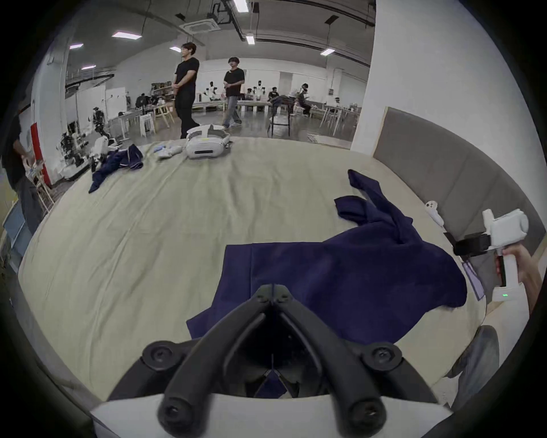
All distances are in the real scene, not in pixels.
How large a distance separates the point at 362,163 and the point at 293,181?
0.526 m

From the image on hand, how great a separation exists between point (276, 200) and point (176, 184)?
12.17 inches

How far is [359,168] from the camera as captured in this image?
0.691 m

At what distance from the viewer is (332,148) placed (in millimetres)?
880

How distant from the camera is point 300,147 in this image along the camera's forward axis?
784 mm

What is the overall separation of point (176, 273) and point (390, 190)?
0.779 m

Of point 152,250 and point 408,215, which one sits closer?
point 152,250

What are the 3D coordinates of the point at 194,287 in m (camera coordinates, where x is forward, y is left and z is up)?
(0.228, 0.128, -0.109)

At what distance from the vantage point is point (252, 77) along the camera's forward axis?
15.452ft

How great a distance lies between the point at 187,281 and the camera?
233 mm

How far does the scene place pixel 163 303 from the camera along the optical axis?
19.7cm

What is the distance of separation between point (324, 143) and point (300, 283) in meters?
3.032

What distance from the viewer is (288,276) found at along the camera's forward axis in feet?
0.775

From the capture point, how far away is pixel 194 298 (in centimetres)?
21.5

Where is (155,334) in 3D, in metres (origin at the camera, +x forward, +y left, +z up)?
(0.157, 0.175, -0.171)

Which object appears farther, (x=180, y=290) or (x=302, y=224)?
(x=302, y=224)

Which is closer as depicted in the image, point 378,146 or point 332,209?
point 332,209

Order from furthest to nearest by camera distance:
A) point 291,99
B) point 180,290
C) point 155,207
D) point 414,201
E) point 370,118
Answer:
point 291,99 > point 370,118 > point 414,201 > point 155,207 > point 180,290

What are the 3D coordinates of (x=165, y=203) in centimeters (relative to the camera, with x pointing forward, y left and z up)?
(36.4, 28.5, 4.3)

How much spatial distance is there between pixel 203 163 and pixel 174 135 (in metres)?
3.212

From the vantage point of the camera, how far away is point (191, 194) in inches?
15.73

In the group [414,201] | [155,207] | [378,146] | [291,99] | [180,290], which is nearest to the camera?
[180,290]

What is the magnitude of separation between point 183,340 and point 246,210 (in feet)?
0.969
